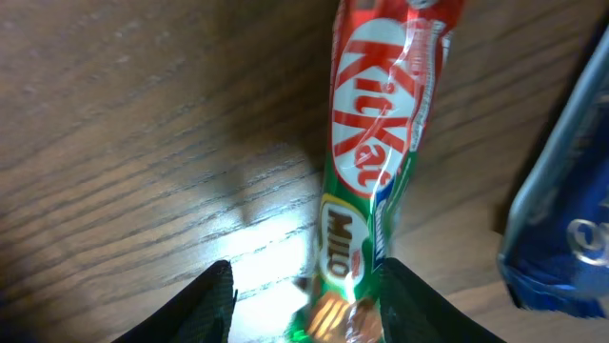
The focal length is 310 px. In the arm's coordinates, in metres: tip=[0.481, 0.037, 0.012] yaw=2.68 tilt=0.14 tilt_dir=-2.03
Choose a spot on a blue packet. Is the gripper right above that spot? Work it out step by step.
Blue packet: pixel (555, 249)
Going straight down, the gripper lands at: (301, 248)
Error right in the picture ≈ 0.075 m
Error up in the picture ≈ 0.013 m
Picture right, in the arm's axes = (cos(yaw), sin(yaw)) = (cos(2.68), sin(2.68)) = (-0.895, 0.445)
Picture up, in the arm's axes = (-sin(yaw), cos(yaw)) = (-0.445, -0.895)
Move = error right × picture right + error up × picture up = 0.075 × (-0.895, 0.445) + 0.013 × (-0.445, -0.895) = (-0.073, 0.022) m
New position = tip + move = (0.481, 0.037) + (-0.073, 0.022) = (0.408, 0.059) m
Length of the move = √((-0.073)² + 0.022²) = 0.076 m
Lined up (within 0.02 m)? 0.076 ≥ 0.02, so no
